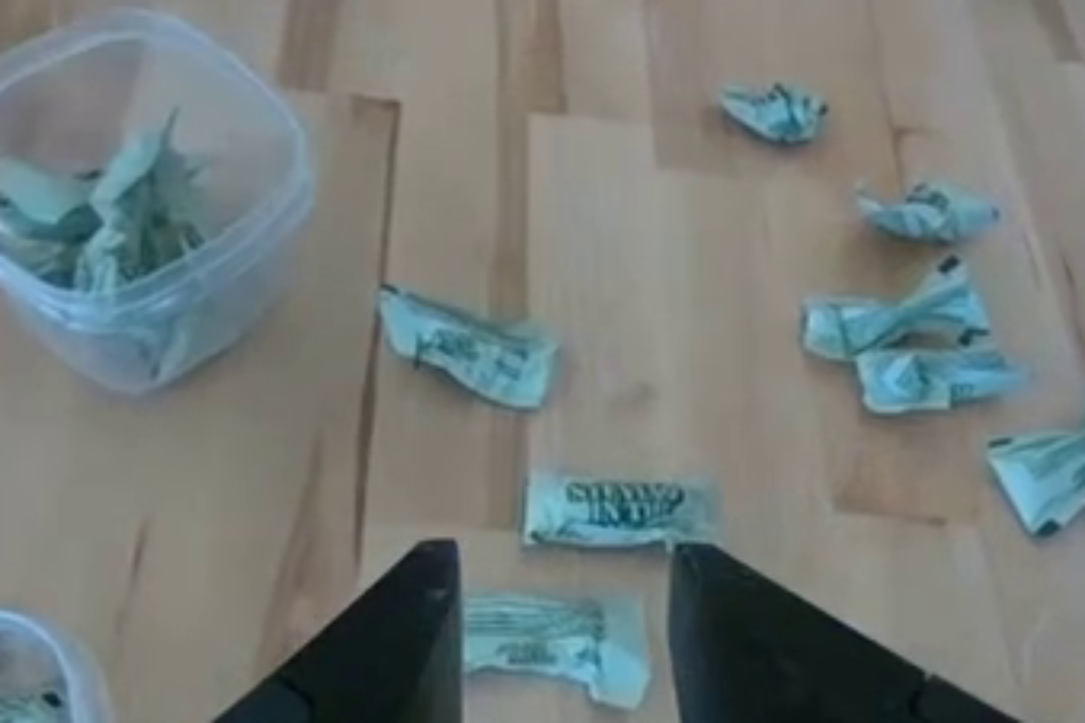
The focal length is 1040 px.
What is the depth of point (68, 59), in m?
0.27
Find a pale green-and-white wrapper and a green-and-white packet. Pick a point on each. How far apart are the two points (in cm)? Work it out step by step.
Pale green-and-white wrapper: pixel (500, 359), depth ~ 29.3 cm
Green-and-white packet: pixel (1054, 465), depth ~ 29.7 cm
Difference across the image ~ 16.3 cm
Depth difference = 29.7 - 29.3 = 0.4 cm
Straight-line distance = sqrt(difference across the image**2 + depth difference**2) = sqrt(16.3**2 + 0.4**2) = 16.3 cm
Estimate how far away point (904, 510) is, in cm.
29.3
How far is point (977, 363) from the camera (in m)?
0.31
